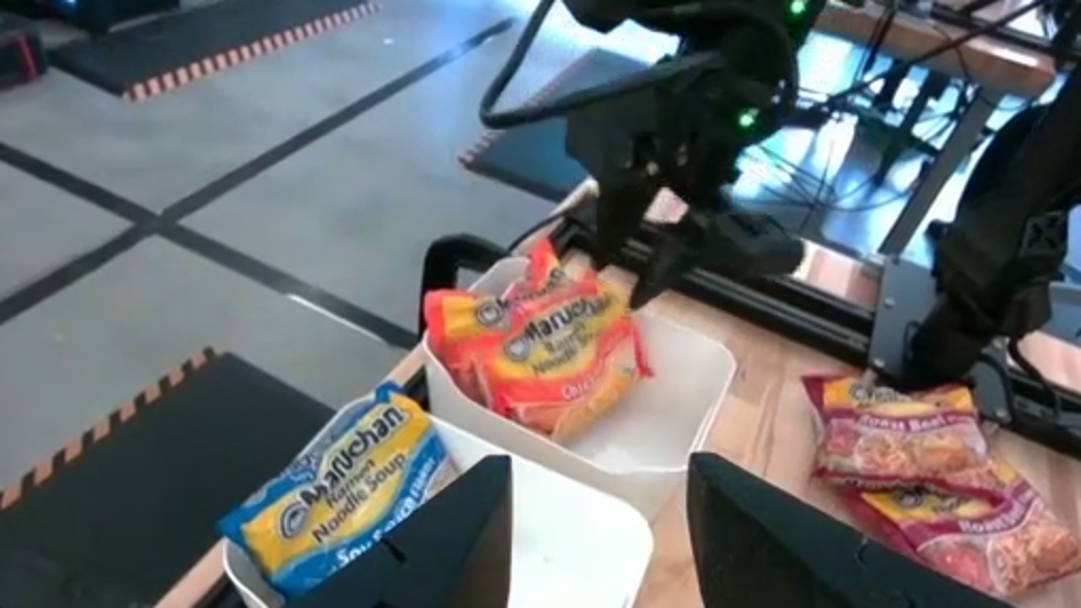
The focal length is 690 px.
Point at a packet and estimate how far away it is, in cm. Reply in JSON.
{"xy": [374, 466], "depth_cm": 39.1}
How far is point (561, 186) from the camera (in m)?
2.44
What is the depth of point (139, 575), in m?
1.19
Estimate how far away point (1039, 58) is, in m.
1.39
